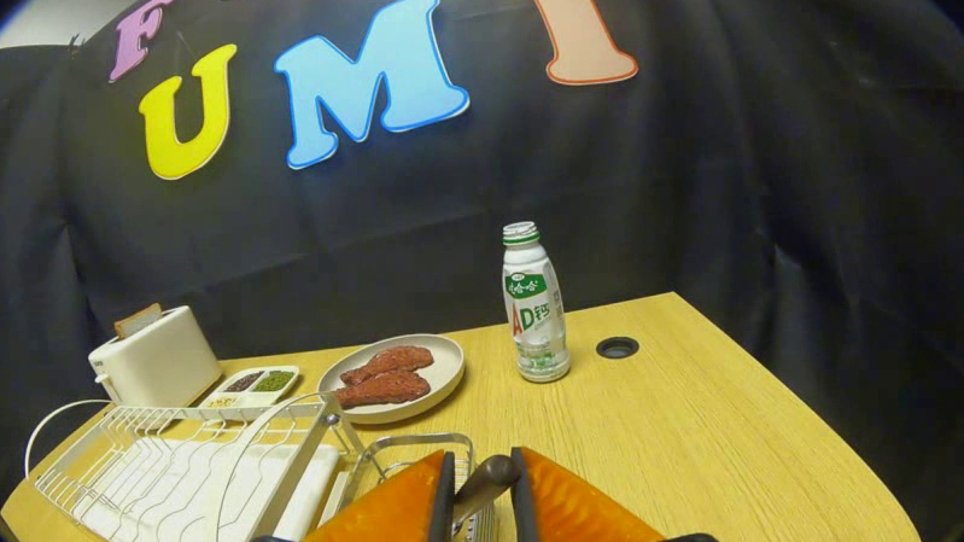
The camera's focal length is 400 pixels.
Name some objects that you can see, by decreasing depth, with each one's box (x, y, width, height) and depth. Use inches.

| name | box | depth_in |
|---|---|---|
| reddish brown meat | [340, 345, 93, 41] | 20.9 |
| white plate | [317, 334, 148, 91] | 19.6 |
| reddish brown meat | [337, 371, 94, 38] | 18.0 |
| white green bottle | [502, 221, 69, 162] | 15.4 |

